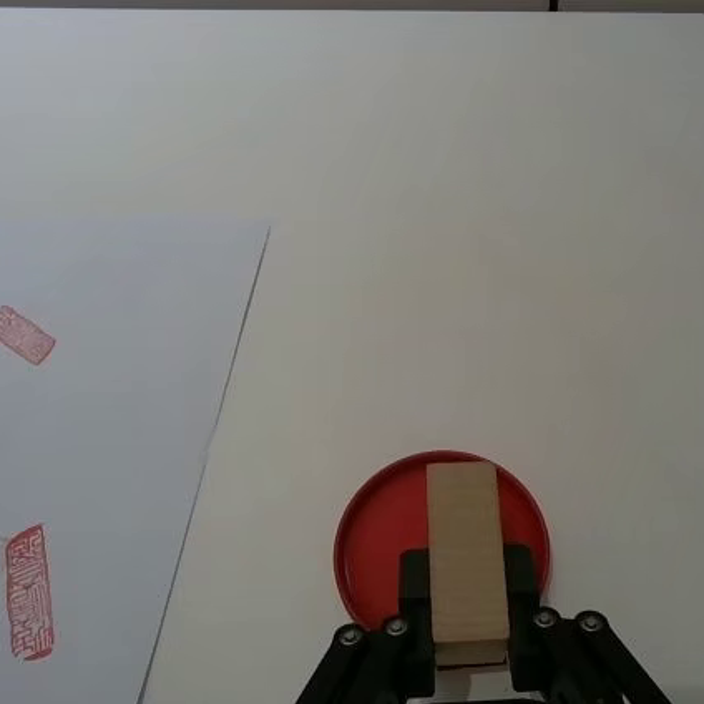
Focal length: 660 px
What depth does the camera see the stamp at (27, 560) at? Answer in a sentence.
Seen from the camera, the stamp at (27, 560) lies at a depth of 21 centimeters.

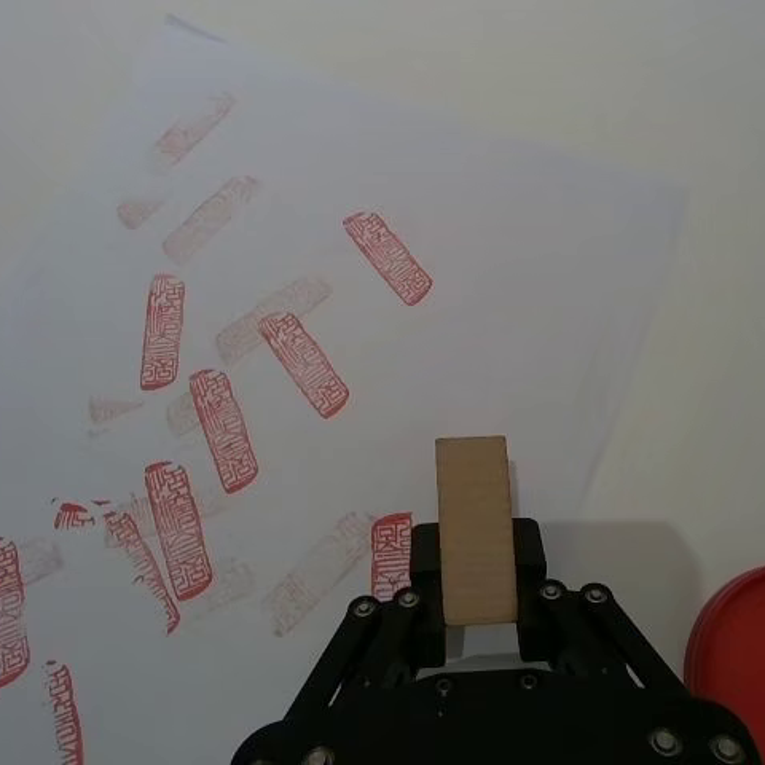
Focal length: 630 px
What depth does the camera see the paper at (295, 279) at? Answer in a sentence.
Seen from the camera, the paper at (295, 279) lies at a depth of 21 centimeters.

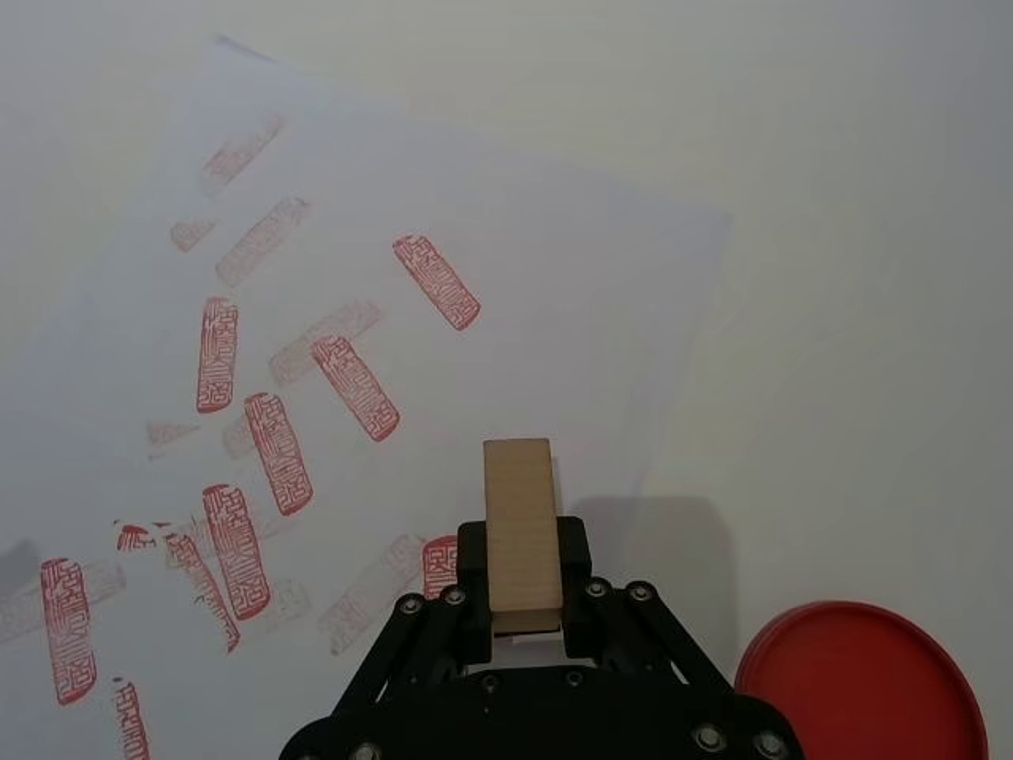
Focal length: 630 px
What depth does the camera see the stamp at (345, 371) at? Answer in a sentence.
Seen from the camera, the stamp at (345, 371) lies at a depth of 21 centimeters.

